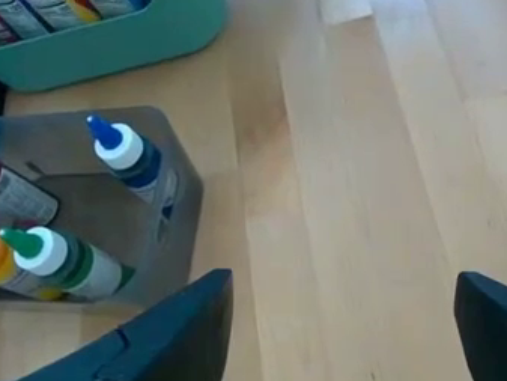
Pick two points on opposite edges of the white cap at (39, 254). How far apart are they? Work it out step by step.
Actual span ≈ 2.7 cm
Edge pixels: (31, 271), (51, 230)
Apparent span = √((51 − 31)² + (271 − 230)²) = 46 px
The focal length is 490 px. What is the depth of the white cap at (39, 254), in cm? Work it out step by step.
Distance = focal length × actual span / apparent span = 490 × 2.7 / 46 = 28.8 cm
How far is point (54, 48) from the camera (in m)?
0.431
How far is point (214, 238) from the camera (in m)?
0.384
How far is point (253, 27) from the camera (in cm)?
46.9
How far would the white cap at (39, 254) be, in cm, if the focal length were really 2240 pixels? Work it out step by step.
Distance = focal length × actual span / apparent span = 2240 × 2.7 / 46 = 131.5 cm
